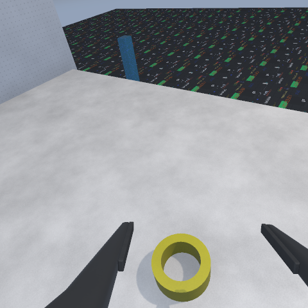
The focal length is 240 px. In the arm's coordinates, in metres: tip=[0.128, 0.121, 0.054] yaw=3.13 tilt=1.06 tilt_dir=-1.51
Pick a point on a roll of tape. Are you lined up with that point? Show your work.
Roll of tape: pixel (181, 287)
Spot straight below the gripper: (199, 278)
Gap right in the image ~ -0.013 m
Gap up in the image ~ -0.006 m
Image right, in the arm's axes = (cos(yaw), sin(yaw)) = (cos(3.13), sin(3.13)) = (-1.000, 0.012)
Image up, in the arm's axes = (-sin(yaw), cos(yaw)) = (-0.012, -1.000)
Move = gap right * image right + gap up * image up = -0.013 * (-1.000, 0.012) + (-0.006) * (-0.012, -1.000) = (0.013, 0.006) m
Goal = tip + move = (0.128, 0.121) + (0.013, 0.006) = (0.141, 0.127) m
Length of the move = sqrt(0.013**2 + 0.006**2) = 0.014 m
Lined up (within 0.02 m)? 0.014 < 0.02, so yes
